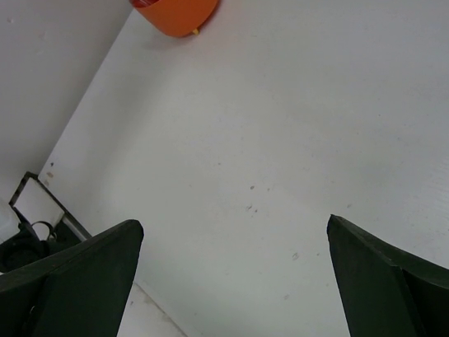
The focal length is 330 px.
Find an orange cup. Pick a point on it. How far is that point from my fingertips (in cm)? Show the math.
Where the fingertips would meet: at (233, 225), depth ≈ 14.9 cm
Orange cup: at (184, 5), depth ≈ 52.7 cm
Forward = object depth - fingertip depth = 52.7 - 14.9 = 37.8 cm
Right of the fingertips ≈ -9.5 cm
Down from the fingertips ≈ -30.9 cm
Total distance = sqrt(forward^2 + right^2 + down^2) = sqrt(37.8^2 + (-9.5)^2 + (-30.9)^2) = 49.7 cm
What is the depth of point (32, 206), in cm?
69.8
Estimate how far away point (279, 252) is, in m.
0.39
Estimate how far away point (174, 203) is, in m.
0.49
